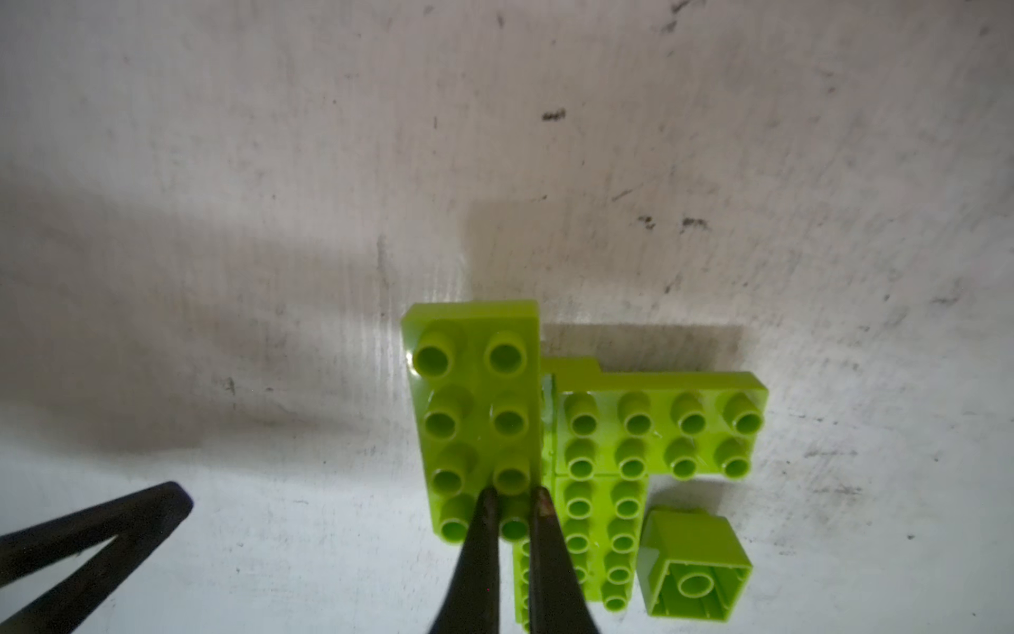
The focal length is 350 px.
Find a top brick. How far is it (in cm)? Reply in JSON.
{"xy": [477, 418], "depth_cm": 9.5}
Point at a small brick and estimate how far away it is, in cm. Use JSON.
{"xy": [694, 570], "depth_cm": 13.4}
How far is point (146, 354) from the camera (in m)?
0.125
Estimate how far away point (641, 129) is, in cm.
10.3
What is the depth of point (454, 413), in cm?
9.0
